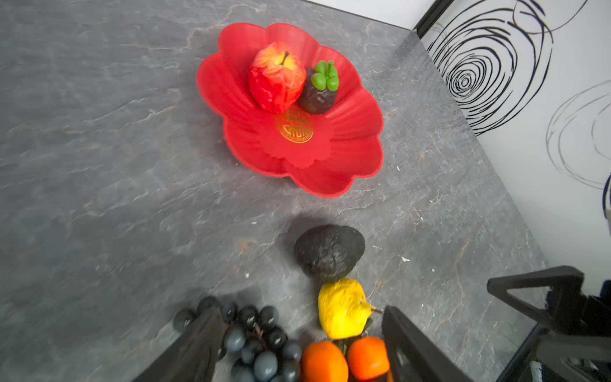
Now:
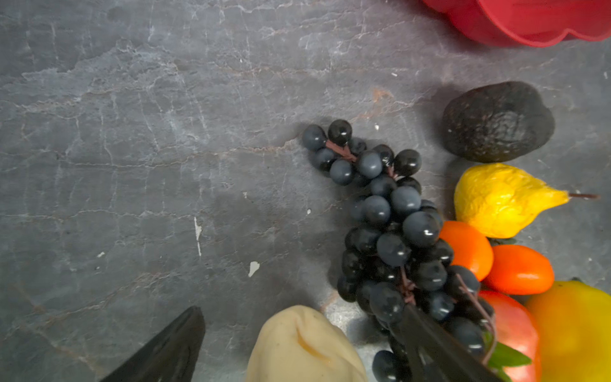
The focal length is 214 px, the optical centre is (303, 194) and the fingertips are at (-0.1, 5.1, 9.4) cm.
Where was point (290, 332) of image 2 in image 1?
out of view
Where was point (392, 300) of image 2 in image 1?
out of view
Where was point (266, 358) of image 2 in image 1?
out of view
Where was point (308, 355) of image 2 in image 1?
out of view
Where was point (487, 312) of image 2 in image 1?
out of view
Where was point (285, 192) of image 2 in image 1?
out of view
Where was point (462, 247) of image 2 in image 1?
[322, 370]
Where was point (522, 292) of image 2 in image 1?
[376, 376]
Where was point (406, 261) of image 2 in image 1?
out of view
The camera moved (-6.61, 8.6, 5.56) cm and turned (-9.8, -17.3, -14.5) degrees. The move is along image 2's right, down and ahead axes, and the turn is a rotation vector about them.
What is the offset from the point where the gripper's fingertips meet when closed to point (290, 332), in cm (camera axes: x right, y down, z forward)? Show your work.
In image 1: out of view, so can't triangulate
Depth by eye ≈ 11.0 cm
Right of the camera ≈ -0.7 cm
Down from the camera ≈ 6.6 cm
Offset = (right, down, depth) - fingertips = (-0.7, 6.6, 11.0) - (-0.1, 5.1, 9.4) = (-0.6, 1.5, 1.6) cm
Is that point where the fingertips would close? no
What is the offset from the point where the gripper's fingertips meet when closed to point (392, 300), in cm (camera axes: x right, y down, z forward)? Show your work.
In image 1: out of view, so can't triangulate
Depth by eye ≈ 11.2 cm
Right of the camera ≈ 4.6 cm
Down from the camera ≈ 5.2 cm
Offset = (right, down, depth) - fingertips = (4.6, 5.2, 11.2) - (-0.1, 5.1, 9.4) = (4.7, 0.1, 1.8) cm
Is that point where the fingertips would close? maybe
